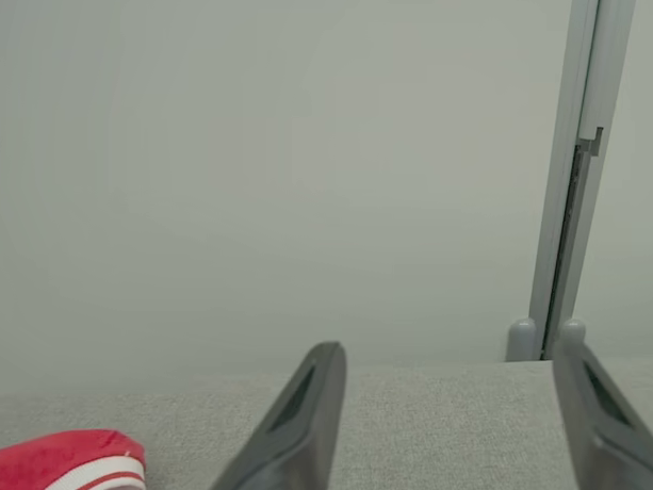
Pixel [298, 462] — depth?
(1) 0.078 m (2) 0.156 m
1

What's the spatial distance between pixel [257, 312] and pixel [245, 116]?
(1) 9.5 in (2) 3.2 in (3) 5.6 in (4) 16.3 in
1

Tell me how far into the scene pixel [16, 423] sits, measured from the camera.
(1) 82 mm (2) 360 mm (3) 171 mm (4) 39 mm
2

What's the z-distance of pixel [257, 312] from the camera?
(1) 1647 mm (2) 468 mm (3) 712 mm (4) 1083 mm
3

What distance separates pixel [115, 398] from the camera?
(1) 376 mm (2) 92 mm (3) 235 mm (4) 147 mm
1

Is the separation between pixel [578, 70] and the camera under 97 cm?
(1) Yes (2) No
1

